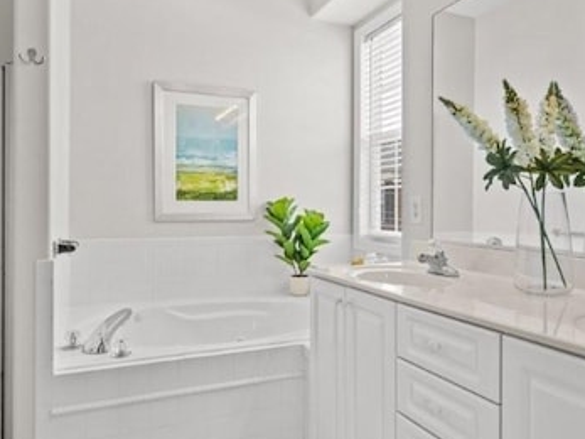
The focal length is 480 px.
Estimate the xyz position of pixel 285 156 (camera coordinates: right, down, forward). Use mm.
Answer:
(-40, -407, 3175)

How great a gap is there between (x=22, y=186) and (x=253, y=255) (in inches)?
61.0

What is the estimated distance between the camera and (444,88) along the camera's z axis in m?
2.06

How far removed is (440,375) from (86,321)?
6.49 ft

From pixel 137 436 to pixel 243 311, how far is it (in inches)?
46.2

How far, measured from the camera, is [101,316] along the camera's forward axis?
2.58 meters

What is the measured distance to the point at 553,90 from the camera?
1.40 m

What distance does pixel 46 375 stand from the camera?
1670 millimetres

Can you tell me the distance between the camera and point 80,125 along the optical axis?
2715 millimetres

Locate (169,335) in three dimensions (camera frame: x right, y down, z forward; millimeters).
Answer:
(-687, 653, 2689)

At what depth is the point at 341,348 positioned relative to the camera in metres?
1.65

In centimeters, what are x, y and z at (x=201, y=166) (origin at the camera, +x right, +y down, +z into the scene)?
(-55, -31, 295)

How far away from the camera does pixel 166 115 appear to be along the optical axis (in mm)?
2870

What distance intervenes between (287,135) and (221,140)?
17.6 inches

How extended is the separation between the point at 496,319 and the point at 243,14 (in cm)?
266

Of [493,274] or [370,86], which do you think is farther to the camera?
[370,86]

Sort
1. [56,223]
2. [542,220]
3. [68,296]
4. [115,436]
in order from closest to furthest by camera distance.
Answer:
1. [542,220]
2. [115,436]
3. [56,223]
4. [68,296]

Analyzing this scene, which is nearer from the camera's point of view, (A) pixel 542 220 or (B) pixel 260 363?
(A) pixel 542 220

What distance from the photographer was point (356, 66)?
3338 millimetres

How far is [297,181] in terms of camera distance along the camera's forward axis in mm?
3209

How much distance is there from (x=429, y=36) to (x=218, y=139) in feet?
4.52

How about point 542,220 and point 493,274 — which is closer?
point 542,220

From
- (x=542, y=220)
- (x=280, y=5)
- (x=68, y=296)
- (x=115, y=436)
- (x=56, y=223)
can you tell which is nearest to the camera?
(x=542, y=220)
